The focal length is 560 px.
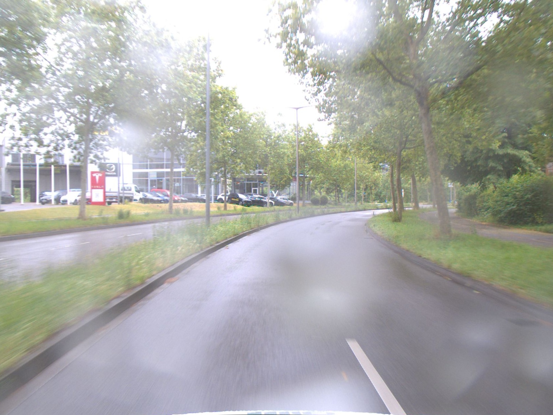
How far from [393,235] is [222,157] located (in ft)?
117

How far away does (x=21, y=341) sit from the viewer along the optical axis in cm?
497

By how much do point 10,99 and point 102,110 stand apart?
5126mm

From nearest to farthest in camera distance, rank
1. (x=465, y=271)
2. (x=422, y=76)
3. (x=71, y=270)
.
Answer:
(x=71, y=270)
(x=465, y=271)
(x=422, y=76)

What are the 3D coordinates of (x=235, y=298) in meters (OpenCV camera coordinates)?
(-0.68, 1.44, 9.22)

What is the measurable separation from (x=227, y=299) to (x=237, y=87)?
39385 millimetres

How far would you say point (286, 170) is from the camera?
74803 millimetres

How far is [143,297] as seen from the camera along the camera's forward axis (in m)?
8.85

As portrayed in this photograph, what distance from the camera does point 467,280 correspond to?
38.4ft

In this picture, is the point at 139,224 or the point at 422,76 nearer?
the point at 422,76

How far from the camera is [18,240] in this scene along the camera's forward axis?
20.9 meters

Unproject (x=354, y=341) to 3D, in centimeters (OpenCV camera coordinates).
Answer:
(91, 149, 652)

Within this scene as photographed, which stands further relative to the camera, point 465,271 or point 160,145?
point 160,145

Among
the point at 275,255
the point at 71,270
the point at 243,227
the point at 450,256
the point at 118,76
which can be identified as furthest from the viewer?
the point at 118,76

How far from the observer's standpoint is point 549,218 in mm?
29927

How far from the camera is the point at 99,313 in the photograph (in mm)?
6929

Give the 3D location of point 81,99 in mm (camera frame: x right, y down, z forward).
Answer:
(-10824, -5730, 30733)

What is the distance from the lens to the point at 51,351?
17.4 feet

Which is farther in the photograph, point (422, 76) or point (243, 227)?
point (243, 227)

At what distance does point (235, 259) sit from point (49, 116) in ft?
56.2

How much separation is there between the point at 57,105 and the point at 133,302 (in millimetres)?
23404

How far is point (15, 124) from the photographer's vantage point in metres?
32.8

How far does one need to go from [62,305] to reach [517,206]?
29694mm
